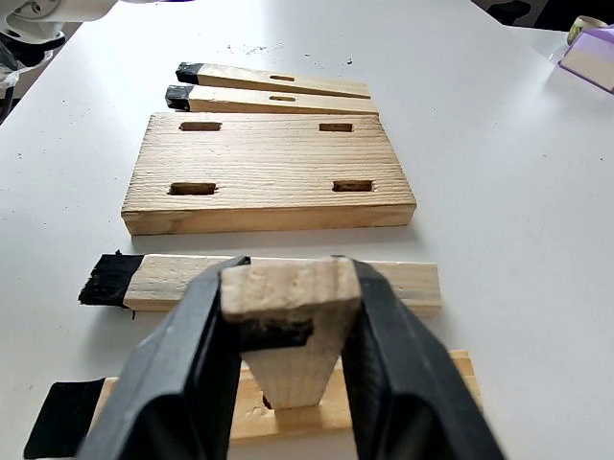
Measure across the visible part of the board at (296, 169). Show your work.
Physical span: about 22.7 cm
Edge pixels: (132, 174), (400, 166)
Span in pixels = sqrt((400 - 132)^2 + (174 - 166)^2) = 268 px
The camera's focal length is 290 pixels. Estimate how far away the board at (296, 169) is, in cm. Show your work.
Depth = focal length * physical span / span in pixels = 290 * 22.7 / 268 = 24.6 cm
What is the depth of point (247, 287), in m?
0.068
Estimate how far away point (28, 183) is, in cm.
25.1
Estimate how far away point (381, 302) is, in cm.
6.7
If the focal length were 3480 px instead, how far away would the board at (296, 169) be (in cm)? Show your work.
Depth = focal length * physical span / span in pixels = 3480 * 22.7 / 268 = 294.8 cm
